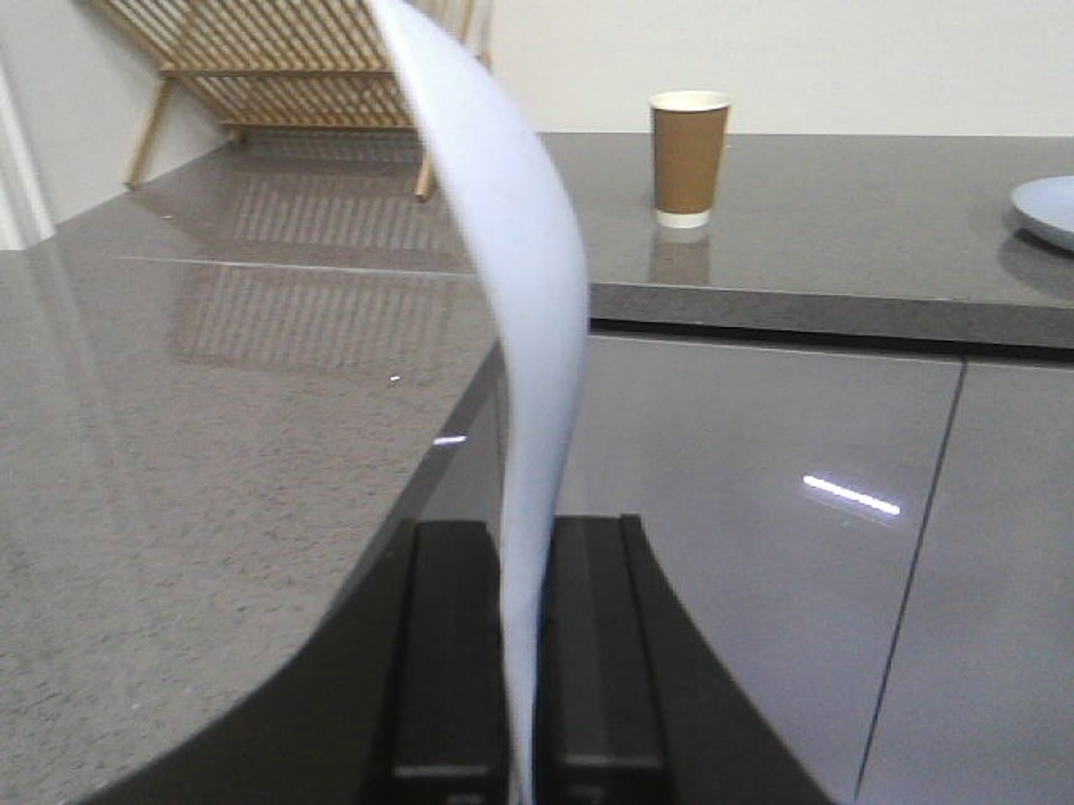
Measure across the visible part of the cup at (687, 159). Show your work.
Physical span ≈ 6.9 cm
Opposite edges: (653, 159), (719, 159)
Span in the image = 719 - 653 = 66 px
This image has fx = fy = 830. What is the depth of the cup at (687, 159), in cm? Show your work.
Depth = focal length × physical span / span in the image = 830 × 6.9 / 66 = 86.8 cm
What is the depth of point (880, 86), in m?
1.211
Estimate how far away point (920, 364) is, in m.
0.781
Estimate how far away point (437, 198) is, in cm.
107.7
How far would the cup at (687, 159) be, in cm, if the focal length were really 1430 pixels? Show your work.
Depth = focal length × physical span / span in the image = 1430 × 6.9 / 66 = 149.5 cm
